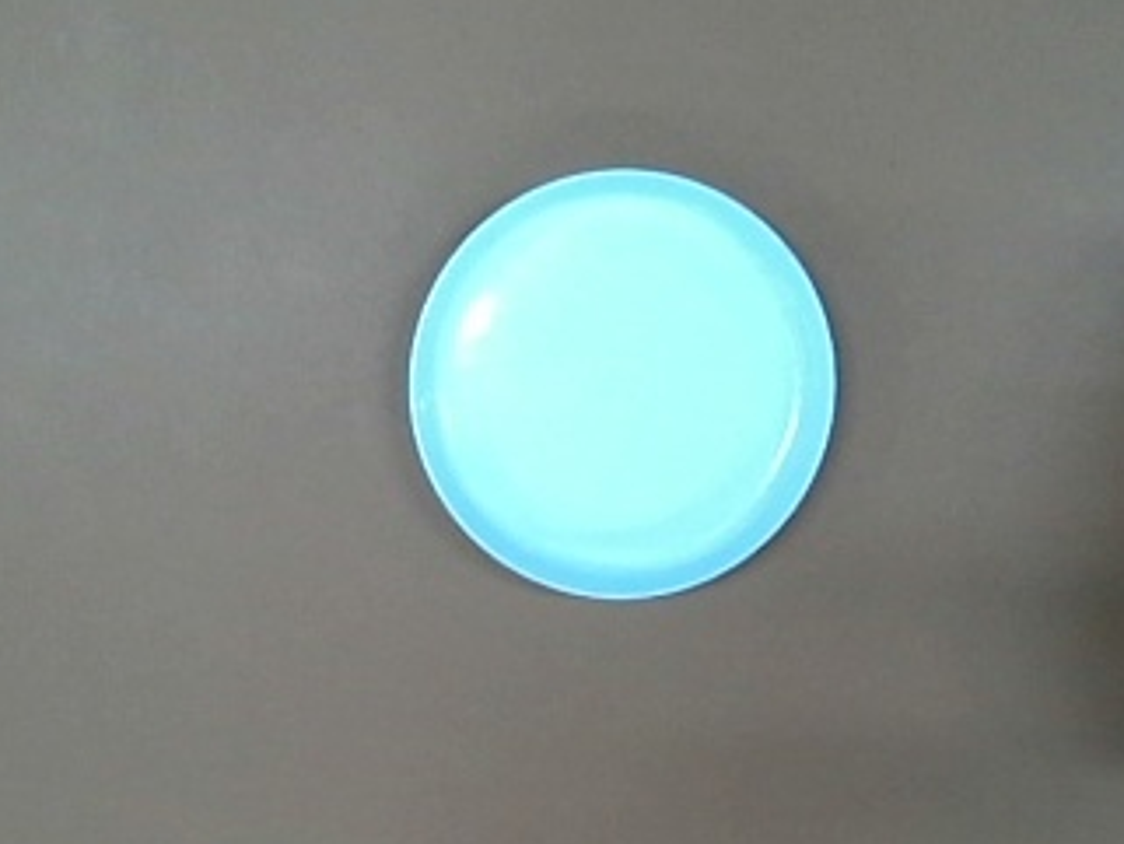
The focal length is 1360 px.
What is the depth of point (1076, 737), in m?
0.631
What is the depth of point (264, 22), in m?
0.593
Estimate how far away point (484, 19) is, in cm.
59.0
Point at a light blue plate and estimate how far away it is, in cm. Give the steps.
Position in the image: (621, 397)
Edges: (411, 385), (835, 385)
Apparent span = 835 − 411 = 424 px
True span ≈ 18.6 cm
Depth = focal length × true span ÷ apparent span = 1360 × 18.6 ÷ 424 = 59.7 cm
